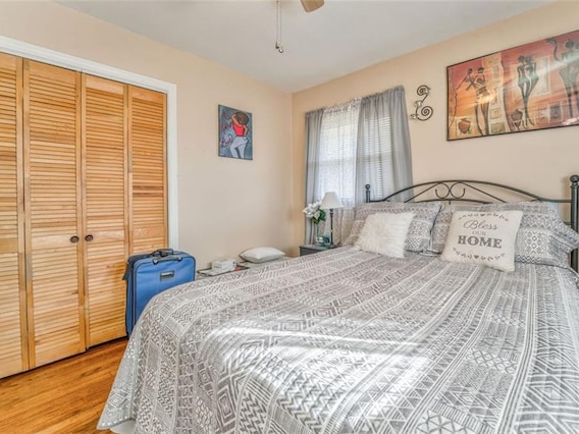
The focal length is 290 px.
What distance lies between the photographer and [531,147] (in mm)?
2021

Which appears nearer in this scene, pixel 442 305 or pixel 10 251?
pixel 442 305

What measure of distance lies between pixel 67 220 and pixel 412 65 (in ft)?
10.3

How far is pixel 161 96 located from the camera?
2576 millimetres

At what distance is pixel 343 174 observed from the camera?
314 centimetres

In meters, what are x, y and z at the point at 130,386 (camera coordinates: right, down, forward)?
(-0.70, 0.75, 1.27)

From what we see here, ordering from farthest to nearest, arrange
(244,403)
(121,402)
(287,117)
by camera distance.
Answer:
(287,117) → (121,402) → (244,403)

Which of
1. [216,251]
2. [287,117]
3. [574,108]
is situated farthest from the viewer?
[287,117]

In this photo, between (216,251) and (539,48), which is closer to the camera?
(539,48)

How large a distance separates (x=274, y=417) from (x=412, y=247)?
1760 millimetres

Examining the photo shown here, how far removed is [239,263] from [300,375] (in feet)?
8.06

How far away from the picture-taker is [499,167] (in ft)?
7.10

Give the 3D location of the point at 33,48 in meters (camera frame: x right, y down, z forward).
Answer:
(-1.70, -1.12, 1.93)

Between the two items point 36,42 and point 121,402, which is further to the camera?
point 36,42

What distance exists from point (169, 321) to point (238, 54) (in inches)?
99.5

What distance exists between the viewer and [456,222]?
1933 mm

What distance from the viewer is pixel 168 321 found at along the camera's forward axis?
1111mm

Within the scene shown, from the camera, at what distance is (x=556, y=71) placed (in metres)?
1.90

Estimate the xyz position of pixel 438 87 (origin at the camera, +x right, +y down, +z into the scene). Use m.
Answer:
(1.31, -1.13, 2.45)

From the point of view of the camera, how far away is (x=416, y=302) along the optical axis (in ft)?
3.76

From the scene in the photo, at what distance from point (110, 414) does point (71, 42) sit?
2.41 meters

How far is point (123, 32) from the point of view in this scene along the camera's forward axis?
233 centimetres

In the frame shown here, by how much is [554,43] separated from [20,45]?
140 inches
